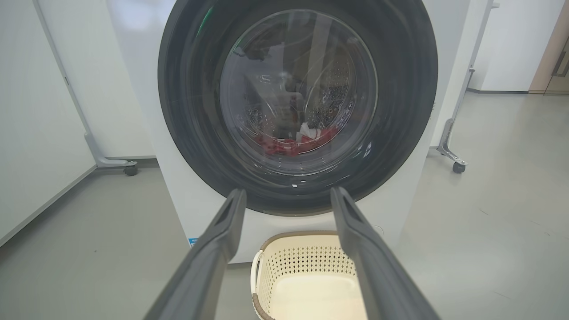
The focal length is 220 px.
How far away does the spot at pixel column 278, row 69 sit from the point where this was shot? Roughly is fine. Around 0.39m.
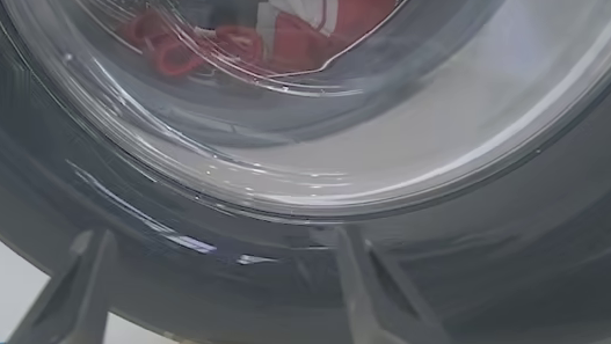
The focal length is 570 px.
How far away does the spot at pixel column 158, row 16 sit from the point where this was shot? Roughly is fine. Around 0.35m.
